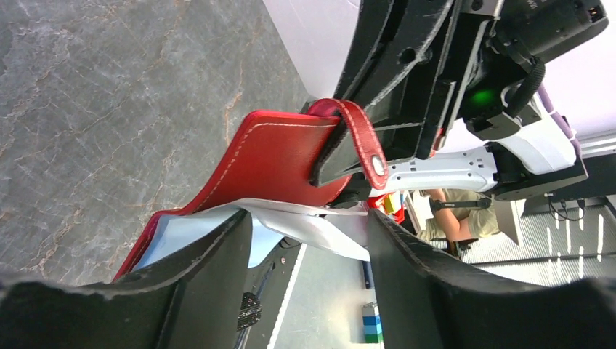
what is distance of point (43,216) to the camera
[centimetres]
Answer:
23.8
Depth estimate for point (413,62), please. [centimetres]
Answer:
16.0
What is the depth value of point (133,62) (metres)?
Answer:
0.335
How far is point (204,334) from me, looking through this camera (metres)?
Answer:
0.081
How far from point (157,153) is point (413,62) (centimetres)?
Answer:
28.5
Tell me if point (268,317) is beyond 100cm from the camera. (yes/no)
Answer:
No.
